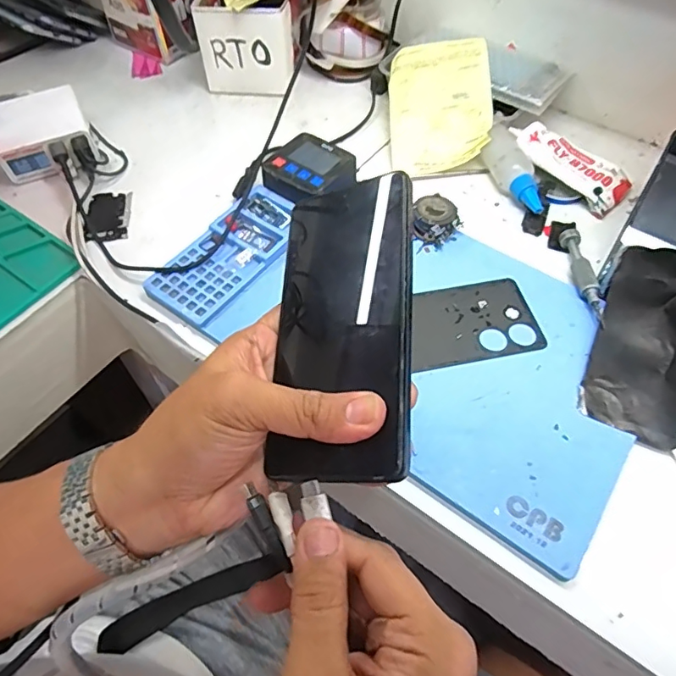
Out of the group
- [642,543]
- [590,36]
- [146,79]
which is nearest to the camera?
[642,543]

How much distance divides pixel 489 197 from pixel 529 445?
263mm

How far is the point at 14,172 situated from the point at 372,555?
504 millimetres

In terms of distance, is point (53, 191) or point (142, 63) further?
point (142, 63)

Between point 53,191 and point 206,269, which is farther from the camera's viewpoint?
point 53,191

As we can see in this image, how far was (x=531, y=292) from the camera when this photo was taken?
0.43 metres

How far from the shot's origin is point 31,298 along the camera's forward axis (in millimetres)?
431

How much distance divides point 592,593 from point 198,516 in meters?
0.24

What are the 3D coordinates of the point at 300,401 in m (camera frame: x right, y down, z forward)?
(-0.017, 0.028, 0.228)

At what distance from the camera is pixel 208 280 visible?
43.2 cm

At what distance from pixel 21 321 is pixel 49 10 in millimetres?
437

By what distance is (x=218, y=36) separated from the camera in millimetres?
547

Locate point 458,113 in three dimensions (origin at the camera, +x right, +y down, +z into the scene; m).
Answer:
(0.125, -0.233, 0.532)

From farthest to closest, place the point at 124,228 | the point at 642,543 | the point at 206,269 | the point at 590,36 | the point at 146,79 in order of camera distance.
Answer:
the point at 146,79, the point at 590,36, the point at 124,228, the point at 206,269, the point at 642,543

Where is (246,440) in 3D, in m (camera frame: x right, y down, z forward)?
(-0.041, 0.045, 0.227)

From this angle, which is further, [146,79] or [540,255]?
[146,79]

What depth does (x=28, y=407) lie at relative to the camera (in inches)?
18.77

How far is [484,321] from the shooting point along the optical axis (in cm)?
41.7

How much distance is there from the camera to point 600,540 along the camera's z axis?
331 millimetres

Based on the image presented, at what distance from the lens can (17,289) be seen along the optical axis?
17.27 inches

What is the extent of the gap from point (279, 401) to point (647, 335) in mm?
314

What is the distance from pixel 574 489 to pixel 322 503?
7.81 inches

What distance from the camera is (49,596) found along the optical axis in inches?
10.85
